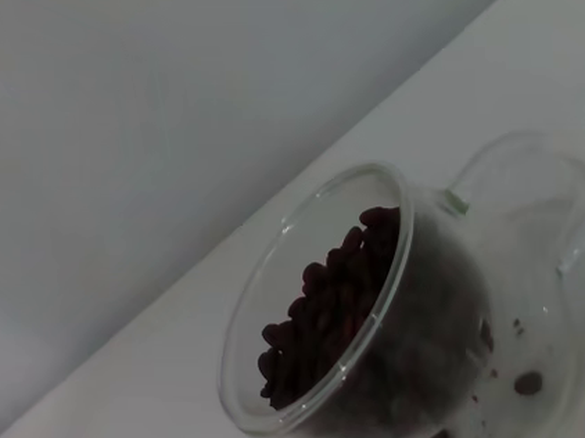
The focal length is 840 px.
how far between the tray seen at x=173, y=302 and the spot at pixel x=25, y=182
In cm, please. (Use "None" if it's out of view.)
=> None
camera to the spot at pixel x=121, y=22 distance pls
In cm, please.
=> ~44 cm.
